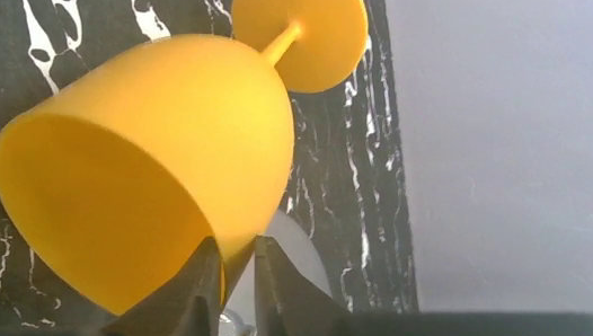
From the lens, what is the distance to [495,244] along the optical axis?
0.449 m

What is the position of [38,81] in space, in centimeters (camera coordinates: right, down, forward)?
(-9.4, -3.1, 16.9)

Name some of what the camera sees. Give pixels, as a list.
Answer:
- orange wine glass (160, 156)

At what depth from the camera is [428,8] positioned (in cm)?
48.9

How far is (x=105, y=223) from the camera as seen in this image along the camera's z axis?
0.530ft

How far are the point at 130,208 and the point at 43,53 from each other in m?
0.067

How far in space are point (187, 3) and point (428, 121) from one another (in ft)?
0.993

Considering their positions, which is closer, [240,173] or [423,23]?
[240,173]

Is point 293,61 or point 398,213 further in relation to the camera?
point 398,213

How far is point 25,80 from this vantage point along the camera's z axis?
0.164 meters

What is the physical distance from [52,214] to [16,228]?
0.53 inches

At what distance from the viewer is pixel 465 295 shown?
1.511 ft

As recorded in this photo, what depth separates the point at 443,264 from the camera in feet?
1.547

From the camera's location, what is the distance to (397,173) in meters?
0.475

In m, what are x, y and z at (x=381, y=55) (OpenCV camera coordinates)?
(0.079, -0.106, 0.479)

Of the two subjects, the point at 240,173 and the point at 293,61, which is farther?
the point at 293,61

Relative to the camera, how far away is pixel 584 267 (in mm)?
413

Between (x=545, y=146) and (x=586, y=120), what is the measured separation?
0.115ft
